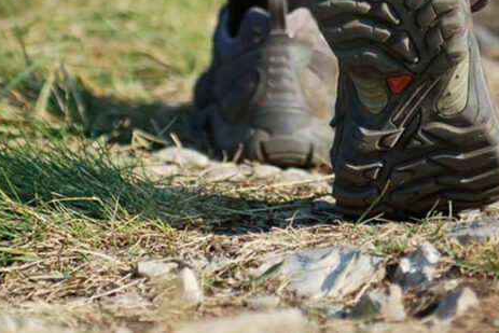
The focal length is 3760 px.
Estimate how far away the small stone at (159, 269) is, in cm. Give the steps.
Edge pixels: (134, 269), (178, 269)
Actual size ≈ 2.9 cm
Apparent size = 178 − 134 = 44 px
Distance = focal length × actual size ÷ apparent size = 3760 × 2.9 ÷ 44 = 247.8 cm
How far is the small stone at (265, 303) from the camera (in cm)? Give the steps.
Edge pixels: (246, 304), (280, 301)
Actual size ≈ 2.3 cm
Apparent size = √((280 − 246)² + (304 − 301)²) = 34 px
Distance = focal length × actual size ÷ apparent size = 3760 × 2.3 ÷ 34 = 254.4 cm
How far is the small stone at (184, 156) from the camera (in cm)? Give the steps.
Edge pixels: (151, 154), (210, 162)
Actual size ≈ 4.4 cm
Apparent size = √((210 − 151)² + (162 − 154)²) = 60 px
Distance = focal length × actual size ÷ apparent size = 3760 × 4.4 ÷ 60 = 275.7 cm
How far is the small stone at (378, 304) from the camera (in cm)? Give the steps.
Edge pixels: (350, 311), (406, 311)
Actual size ≈ 3.7 cm
Apparent size = 406 − 350 = 56 px
Distance = focal length × actual size ÷ apparent size = 3760 × 3.7 ÷ 56 = 248.4 cm
